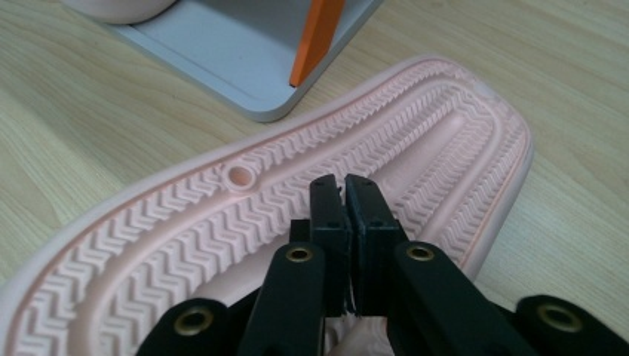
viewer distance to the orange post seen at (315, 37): 7.7 in.
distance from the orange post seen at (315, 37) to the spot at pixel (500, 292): 7.2 in.
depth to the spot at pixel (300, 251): 2.9 in.
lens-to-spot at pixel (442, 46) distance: 9.3 in.
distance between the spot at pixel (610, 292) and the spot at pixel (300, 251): 7.9 in.
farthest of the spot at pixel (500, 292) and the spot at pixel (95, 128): The spot at pixel (95, 128).
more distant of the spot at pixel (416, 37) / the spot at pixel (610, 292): The spot at pixel (416, 37).
